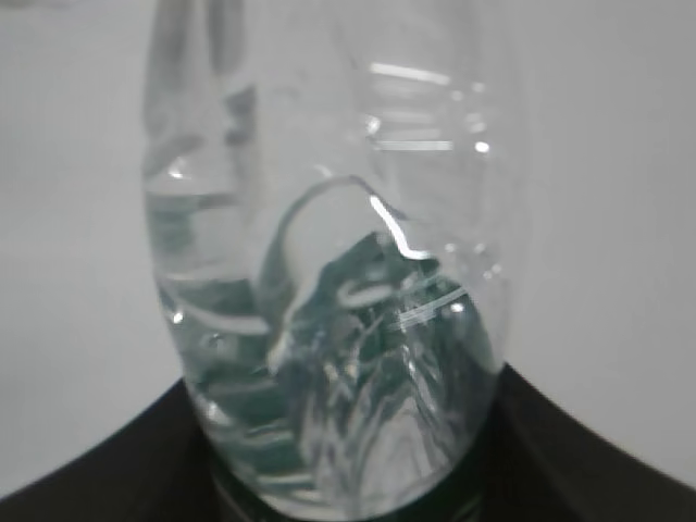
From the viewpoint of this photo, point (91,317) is 0.291 m away.
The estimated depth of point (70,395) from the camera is 0.273 m.
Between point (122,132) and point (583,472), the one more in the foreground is point (583,472).
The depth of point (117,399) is 0.303 m.
